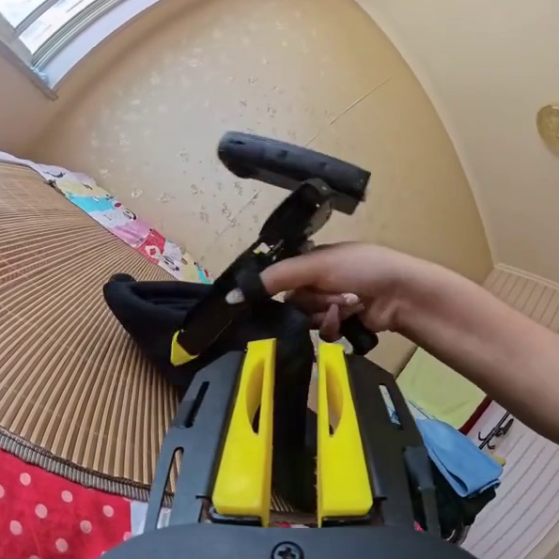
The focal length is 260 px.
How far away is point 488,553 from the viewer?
88.5 centimetres

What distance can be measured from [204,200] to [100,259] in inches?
47.66

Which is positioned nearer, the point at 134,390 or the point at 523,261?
the point at 134,390

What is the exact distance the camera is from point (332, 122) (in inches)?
72.61

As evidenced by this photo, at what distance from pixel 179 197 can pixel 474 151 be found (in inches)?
104.24

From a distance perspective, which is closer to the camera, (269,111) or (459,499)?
(459,499)

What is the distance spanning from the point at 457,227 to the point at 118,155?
9.888ft

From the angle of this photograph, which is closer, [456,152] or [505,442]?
[505,442]

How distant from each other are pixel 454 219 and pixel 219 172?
7.431ft

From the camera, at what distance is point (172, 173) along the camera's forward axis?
1634 millimetres

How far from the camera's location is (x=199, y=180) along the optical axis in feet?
5.556

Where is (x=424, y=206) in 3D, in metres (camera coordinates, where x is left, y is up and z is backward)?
(-1.308, 0.746, -2.238)

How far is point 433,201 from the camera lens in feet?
7.418

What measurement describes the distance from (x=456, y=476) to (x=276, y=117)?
2125 millimetres

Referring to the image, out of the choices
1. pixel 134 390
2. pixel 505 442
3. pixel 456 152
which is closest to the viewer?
pixel 134 390

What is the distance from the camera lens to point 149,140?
1.545 metres

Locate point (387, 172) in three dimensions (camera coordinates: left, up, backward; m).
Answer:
(-0.865, 0.935, -2.059)

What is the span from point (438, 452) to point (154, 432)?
2.247 feet

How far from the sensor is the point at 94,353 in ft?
0.960

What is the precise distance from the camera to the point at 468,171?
2.303m

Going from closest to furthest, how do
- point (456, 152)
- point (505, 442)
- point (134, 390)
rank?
point (134, 390) → point (505, 442) → point (456, 152)

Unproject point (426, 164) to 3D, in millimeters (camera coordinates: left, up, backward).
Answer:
(-1293, 1130, -2149)

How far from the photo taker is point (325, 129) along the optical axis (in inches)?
72.59
